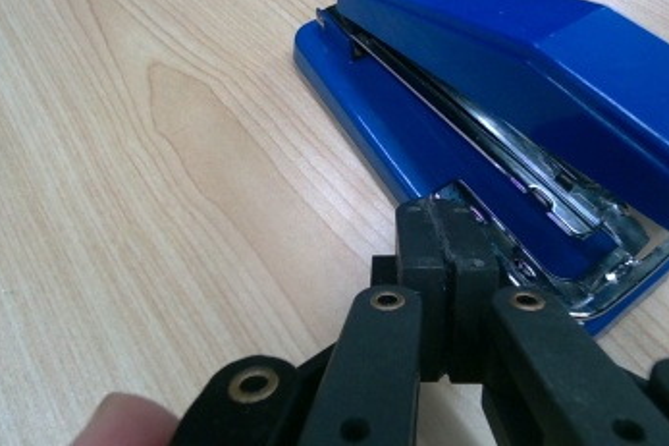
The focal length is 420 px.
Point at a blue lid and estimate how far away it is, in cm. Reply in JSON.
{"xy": [652, 124], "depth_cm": 7.2}
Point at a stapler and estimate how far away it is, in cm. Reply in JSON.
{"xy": [517, 105], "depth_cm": 9.2}
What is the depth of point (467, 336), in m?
0.08
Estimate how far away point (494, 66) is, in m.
0.09
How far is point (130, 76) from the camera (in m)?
0.15
